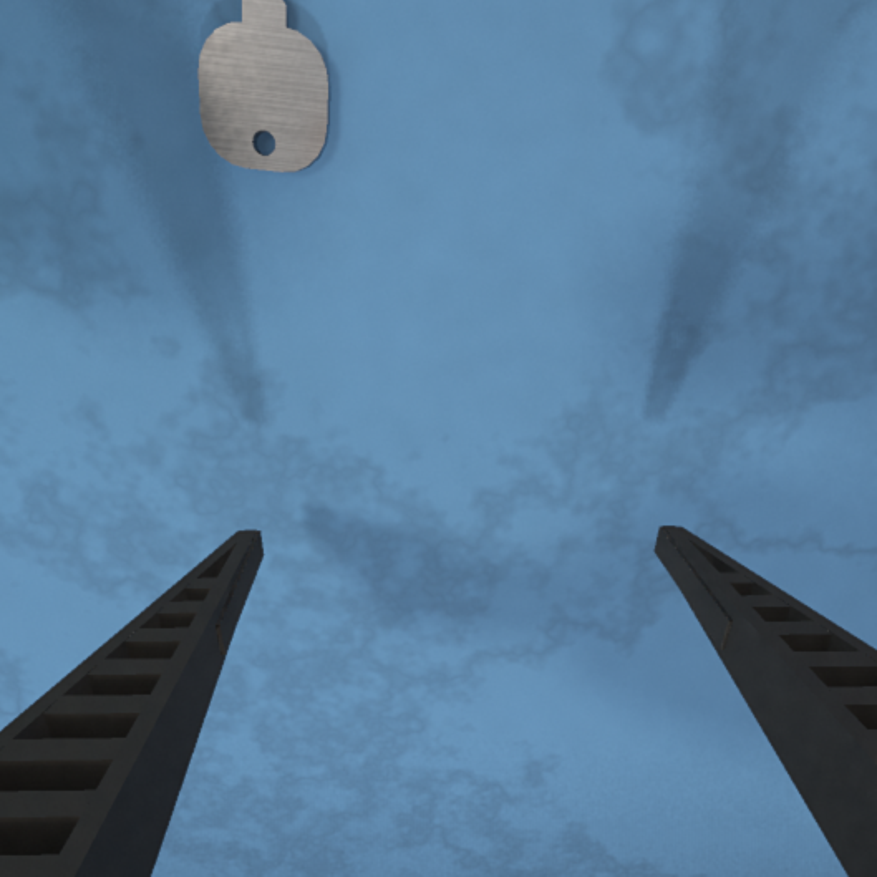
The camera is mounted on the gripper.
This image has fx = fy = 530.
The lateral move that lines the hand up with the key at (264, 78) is 34 mm left.
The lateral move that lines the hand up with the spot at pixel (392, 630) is 15 mm left.
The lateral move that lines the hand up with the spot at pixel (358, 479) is 22 mm left.
